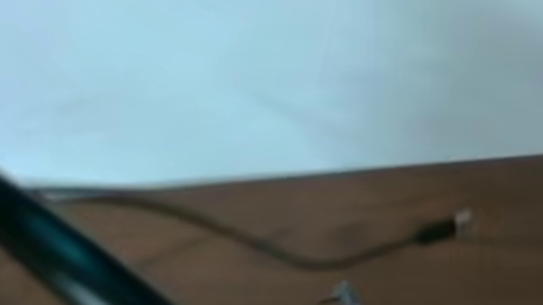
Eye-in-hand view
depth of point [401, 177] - 24 inches
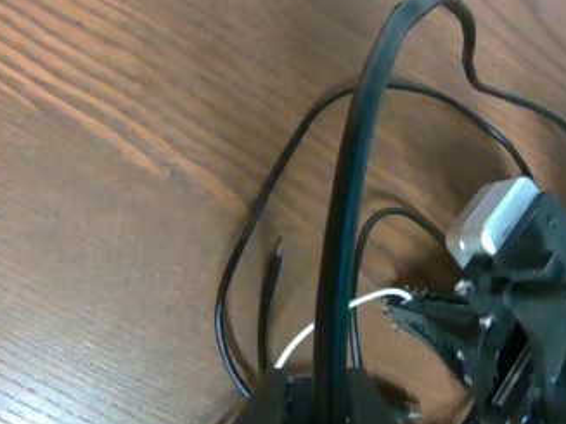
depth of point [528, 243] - 9 inches
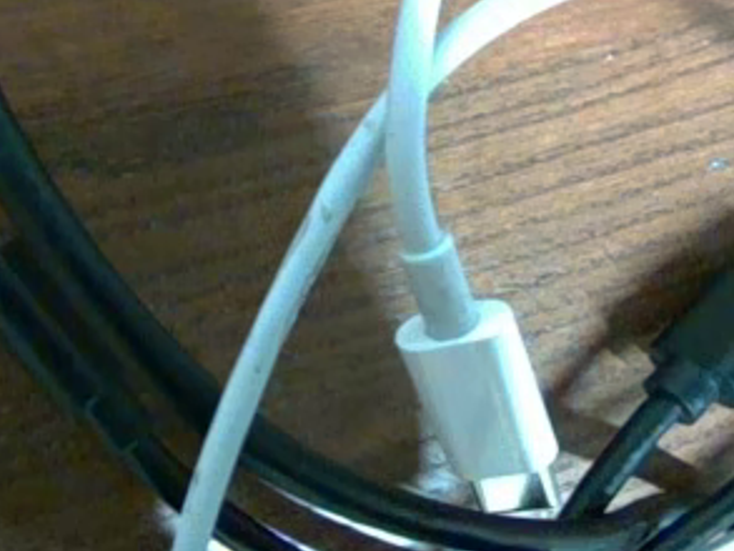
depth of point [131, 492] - 4 inches
